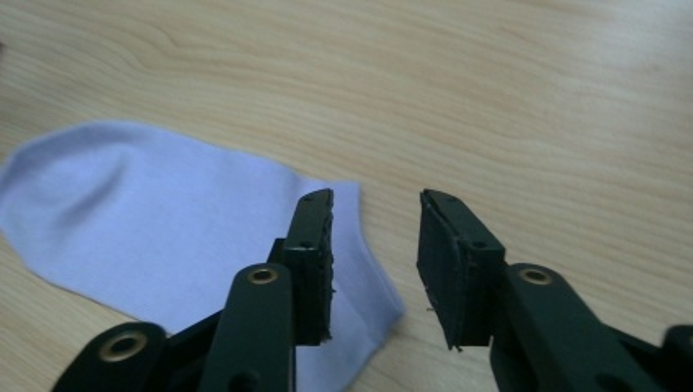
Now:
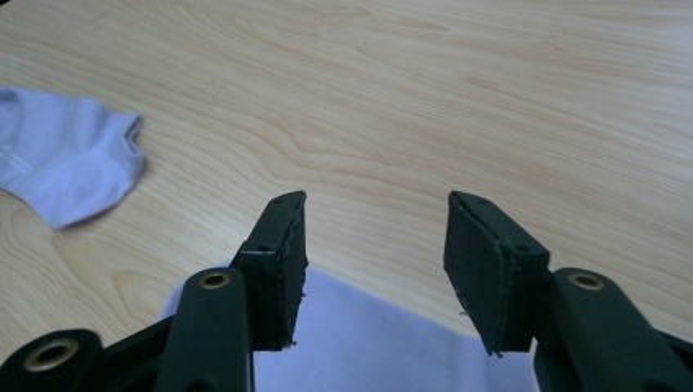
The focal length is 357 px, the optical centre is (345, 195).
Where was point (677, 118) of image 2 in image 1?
[514, 22]
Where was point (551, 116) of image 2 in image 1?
[414, 20]
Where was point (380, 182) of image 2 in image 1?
[251, 69]
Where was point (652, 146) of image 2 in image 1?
[492, 42]
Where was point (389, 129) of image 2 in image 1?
[266, 29]
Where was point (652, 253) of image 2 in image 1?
[479, 116]
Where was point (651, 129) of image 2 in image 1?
[493, 30]
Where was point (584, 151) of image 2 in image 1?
[437, 45]
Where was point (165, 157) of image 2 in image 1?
[25, 51]
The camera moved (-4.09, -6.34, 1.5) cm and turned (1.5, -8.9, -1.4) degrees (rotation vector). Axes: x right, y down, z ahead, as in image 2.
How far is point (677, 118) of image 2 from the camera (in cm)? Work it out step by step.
In image 1: (514, 22)
Lens distortion: small
Corrected for the turn = (514, 22) rotated by (-1.5, 8.9, 1.4) degrees = (590, 23)
Disparity in y = 23 - 118 = -95 px
Pixels from centre = 23 - 195 = -172 px
Depth = (focal length × move down - pixels from centre × move ahead) / disparity = (357 × (-6.34) - (-172) × 1.5) / (-95) = (-2263.38 - (-258)) / (-95) = -2005.38 / (-95) = 21.1 cm
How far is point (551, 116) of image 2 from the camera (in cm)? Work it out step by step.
In image 1: (414, 20)
Lens distortion: small
Corrected for the turn = (414, 20) rotated by (-1.5, 8.9, 1.4) degrees = (477, 26)
Disparity in y = 26 - 116 = -90 px
Pixels from centre = 26 - 195 = -169 px
Depth = (focal length × move down - pixels from centre × move ahead) / disparity = (357 × (-6.34) - (-169) × 1.5) / (-90) = (-2263.38 - (-253.5)) / (-90) = -2009.88 / (-90) = 22.3 cm
